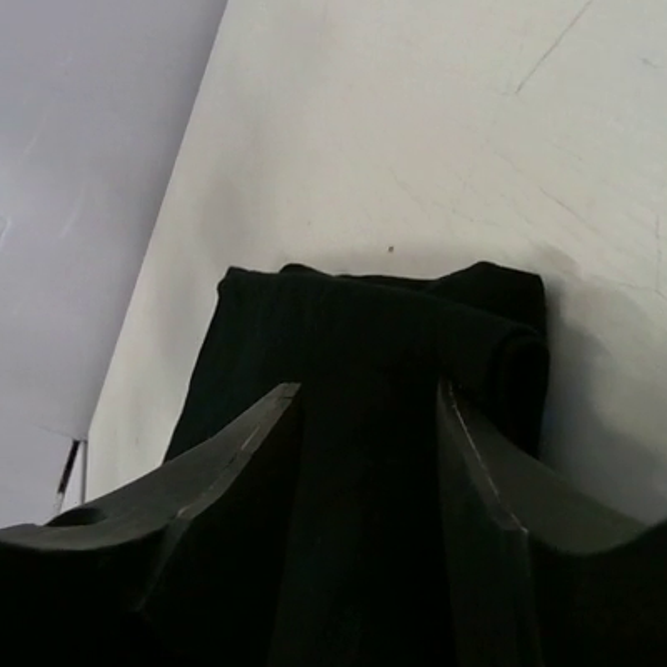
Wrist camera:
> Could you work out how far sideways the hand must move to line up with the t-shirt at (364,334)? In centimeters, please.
Left: 0.4 cm
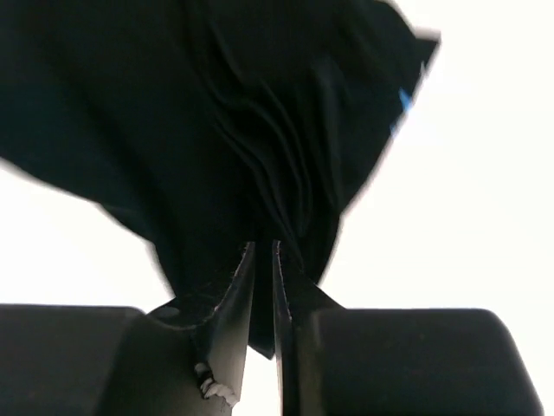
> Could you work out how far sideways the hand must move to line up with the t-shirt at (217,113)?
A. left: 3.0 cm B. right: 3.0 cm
A
